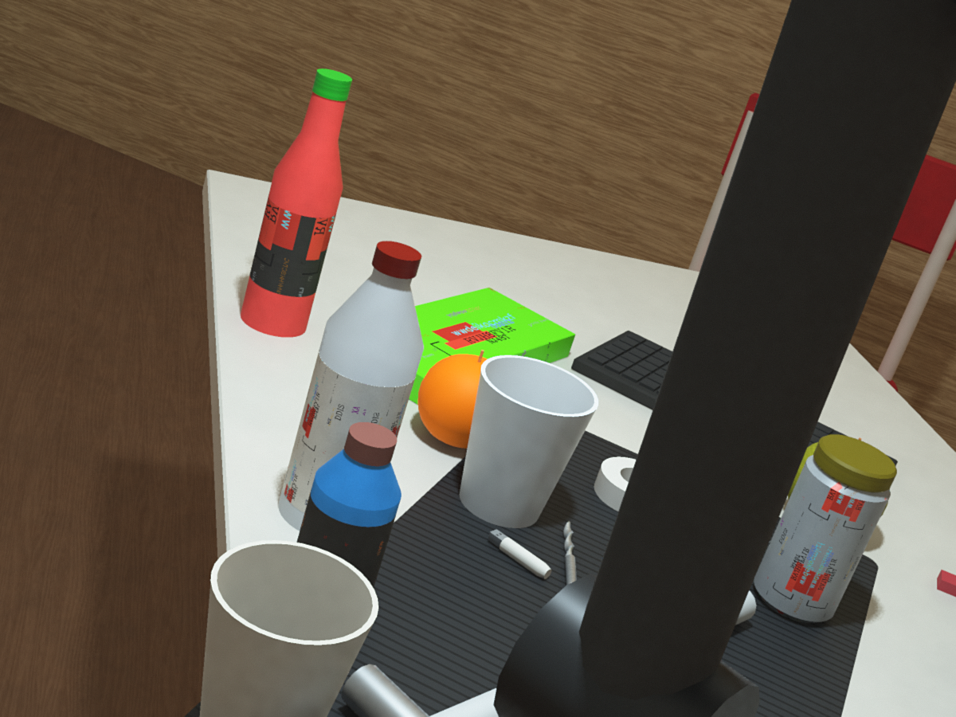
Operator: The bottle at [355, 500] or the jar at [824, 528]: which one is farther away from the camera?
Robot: the jar
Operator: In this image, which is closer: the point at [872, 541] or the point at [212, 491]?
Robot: the point at [872, 541]
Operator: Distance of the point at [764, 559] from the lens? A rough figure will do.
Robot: 40 in
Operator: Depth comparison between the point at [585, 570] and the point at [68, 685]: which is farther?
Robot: the point at [68, 685]
